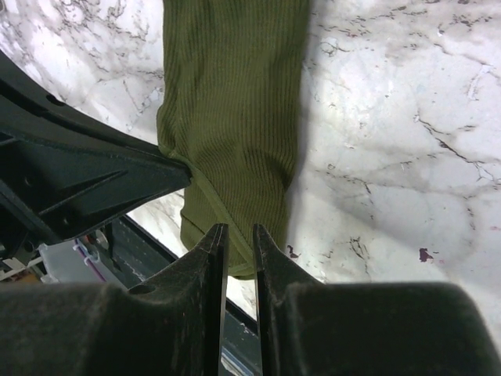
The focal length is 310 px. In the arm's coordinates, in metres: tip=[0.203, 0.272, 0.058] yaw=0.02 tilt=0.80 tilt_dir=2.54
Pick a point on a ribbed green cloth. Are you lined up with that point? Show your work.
Ribbed green cloth: at (228, 115)
Spot straight below the gripper: (288, 200)
Error right in the image ≈ -0.027 m
Error up in the image ≈ 0.049 m
Image right, in the arm's axes = (cos(yaw), sin(yaw)) = (cos(0.02), sin(0.02)) = (1.000, 0.020)
Image up, in the arm's axes = (-sin(yaw), cos(yaw)) = (-0.020, 1.000)
Move = error right × image right + error up × image up = -0.027 × (1.000, 0.020) + 0.049 × (-0.020, 1.000) = (-0.028, 0.048) m
New position = tip + move = (0.203, 0.272) + (-0.028, 0.048) = (0.175, 0.320) m
Distance to move = √((-0.028)² + 0.048²) = 0.056 m
Lined up (within 0.02 m)? 0.056 ≥ 0.02, so no
